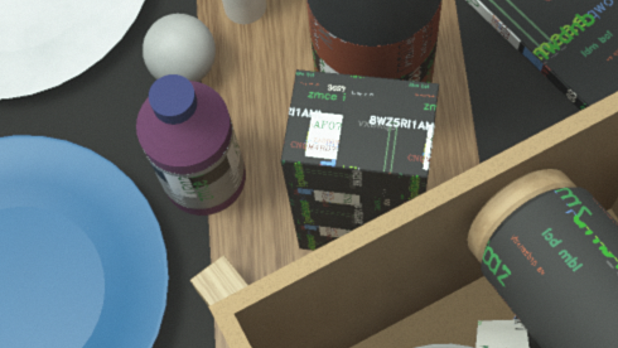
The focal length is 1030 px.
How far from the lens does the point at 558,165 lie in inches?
23.15

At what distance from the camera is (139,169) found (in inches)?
31.43

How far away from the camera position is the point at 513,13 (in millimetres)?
814

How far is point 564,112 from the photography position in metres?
0.795

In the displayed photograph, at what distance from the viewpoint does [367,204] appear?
65.6 cm

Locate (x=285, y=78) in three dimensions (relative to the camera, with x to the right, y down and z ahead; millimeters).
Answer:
(-19, -75, 820)

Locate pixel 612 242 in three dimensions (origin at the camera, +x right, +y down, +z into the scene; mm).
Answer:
(155, 35, 531)

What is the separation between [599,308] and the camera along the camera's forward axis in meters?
0.509

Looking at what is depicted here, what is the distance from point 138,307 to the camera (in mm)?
740

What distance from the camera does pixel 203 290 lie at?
726 millimetres

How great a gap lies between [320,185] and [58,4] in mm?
341

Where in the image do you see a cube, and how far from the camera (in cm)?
(218, 281), 72.8 cm
